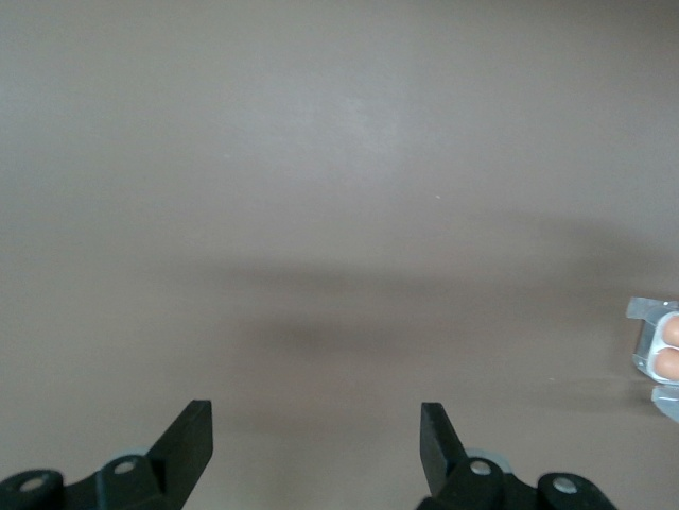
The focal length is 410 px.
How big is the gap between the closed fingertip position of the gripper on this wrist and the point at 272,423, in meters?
0.464

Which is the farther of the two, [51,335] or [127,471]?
[51,335]

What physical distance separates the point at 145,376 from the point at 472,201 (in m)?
0.506

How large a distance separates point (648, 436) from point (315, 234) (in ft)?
1.868

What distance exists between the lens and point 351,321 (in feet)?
1.842

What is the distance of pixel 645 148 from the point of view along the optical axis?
1.732 ft

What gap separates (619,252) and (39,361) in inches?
31.80

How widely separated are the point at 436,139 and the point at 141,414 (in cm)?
55.4

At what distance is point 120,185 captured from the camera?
0.525 metres

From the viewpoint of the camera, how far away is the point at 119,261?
54.2cm

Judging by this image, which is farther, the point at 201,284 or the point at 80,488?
the point at 201,284

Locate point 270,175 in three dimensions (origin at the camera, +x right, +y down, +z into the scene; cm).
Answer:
(-9.3, -10.7, 52.6)

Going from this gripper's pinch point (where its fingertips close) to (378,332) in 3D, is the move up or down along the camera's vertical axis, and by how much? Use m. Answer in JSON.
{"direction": "down", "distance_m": 0.037}

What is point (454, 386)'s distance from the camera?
58.0 centimetres

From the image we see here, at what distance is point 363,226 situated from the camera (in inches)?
21.24

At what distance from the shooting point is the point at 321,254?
21.45 inches

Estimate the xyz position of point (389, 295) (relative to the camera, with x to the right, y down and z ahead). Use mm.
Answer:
(64, 49, 556)

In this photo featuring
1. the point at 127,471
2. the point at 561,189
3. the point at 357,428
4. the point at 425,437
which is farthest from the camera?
the point at 357,428

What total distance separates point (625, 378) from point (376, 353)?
0.361 meters

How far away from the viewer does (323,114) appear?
0.514 m

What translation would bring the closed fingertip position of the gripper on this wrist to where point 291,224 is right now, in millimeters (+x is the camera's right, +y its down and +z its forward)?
(-57, -108, 373)

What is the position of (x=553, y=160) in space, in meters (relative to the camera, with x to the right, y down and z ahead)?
(0.272, -0.128, 0.529)

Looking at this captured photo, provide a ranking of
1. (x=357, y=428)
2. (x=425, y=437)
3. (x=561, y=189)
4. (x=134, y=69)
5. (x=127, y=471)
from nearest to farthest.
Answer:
(x=127, y=471)
(x=425, y=437)
(x=134, y=69)
(x=561, y=189)
(x=357, y=428)

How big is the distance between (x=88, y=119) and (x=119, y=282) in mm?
210

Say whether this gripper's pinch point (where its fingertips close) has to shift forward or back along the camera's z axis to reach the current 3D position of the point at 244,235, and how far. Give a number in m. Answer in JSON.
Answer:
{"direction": "forward", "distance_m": 0.375}

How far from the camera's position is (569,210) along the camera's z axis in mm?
540

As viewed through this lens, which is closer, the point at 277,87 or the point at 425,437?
the point at 425,437
